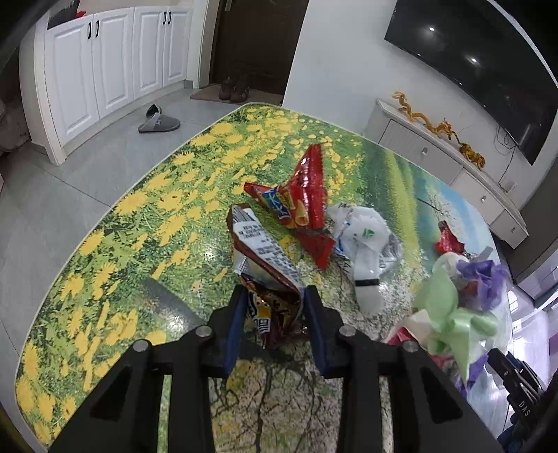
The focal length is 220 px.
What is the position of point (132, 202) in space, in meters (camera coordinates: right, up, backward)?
(-0.141, 0.032, -0.175)

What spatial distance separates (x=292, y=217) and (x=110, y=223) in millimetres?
167

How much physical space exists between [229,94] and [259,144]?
1.682 metres

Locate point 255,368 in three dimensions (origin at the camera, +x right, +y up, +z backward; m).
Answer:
(-0.013, -0.085, -0.117)

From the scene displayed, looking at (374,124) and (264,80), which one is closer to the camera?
(374,124)

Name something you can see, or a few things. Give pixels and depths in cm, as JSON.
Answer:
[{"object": "red snack bag", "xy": [300, 199], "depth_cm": 15.0}, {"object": "white plastic bag", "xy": [366, 237], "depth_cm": 15.0}, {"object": "slipper", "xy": [159, 122], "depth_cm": 105.2}, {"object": "brown snack wrapper", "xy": [260, 251], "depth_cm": 11.1}, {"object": "flower-print table", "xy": [122, 244], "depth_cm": 14.7}]

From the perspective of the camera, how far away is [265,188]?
176 mm

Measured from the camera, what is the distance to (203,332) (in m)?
0.074

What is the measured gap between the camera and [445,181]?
3.383 feet

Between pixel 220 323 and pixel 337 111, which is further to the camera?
pixel 337 111

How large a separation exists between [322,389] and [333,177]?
228 millimetres

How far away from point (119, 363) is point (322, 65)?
1.540 meters

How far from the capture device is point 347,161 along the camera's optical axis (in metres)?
0.288

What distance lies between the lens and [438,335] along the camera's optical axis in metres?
0.107

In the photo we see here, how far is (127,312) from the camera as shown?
4.64 inches

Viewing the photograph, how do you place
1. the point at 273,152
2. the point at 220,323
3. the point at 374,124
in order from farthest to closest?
the point at 374,124 → the point at 273,152 → the point at 220,323

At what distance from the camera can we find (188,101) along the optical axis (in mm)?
1451

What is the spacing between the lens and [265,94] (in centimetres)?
174.3
